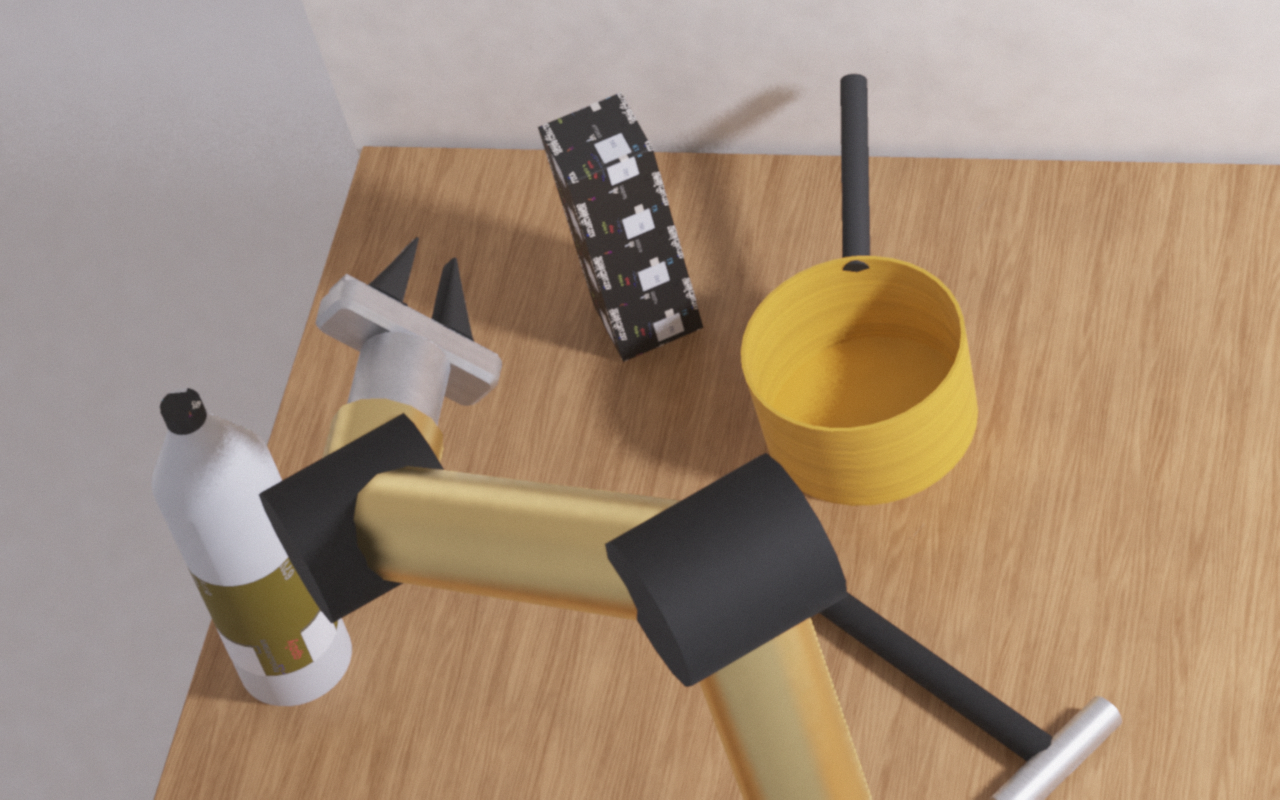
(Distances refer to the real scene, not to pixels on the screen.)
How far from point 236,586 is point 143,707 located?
1.29 m

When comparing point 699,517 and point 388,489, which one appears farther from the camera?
point 388,489

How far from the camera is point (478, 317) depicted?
314.2cm

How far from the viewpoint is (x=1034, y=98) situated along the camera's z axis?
3.09 metres

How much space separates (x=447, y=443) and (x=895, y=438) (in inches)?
15.14

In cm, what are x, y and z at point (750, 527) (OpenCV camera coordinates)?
(6.4, 7.4, 225.0)

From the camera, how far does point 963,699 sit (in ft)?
9.16

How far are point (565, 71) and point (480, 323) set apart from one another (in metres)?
0.22

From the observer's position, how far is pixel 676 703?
2.87m

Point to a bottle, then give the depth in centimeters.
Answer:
(242,555), 279.0 centimeters

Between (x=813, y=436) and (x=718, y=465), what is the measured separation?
0.13m

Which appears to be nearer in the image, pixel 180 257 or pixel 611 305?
pixel 611 305

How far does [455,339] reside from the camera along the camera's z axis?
2625 millimetres

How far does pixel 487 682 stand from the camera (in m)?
2.91

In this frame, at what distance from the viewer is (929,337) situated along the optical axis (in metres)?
3.02

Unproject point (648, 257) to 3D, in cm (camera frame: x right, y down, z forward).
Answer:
(0.7, -11.0, 300.7)

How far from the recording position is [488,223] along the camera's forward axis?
3204 mm

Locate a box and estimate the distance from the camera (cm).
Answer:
(621, 225), 297.2 cm

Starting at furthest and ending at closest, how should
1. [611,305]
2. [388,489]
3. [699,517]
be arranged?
[611,305], [388,489], [699,517]
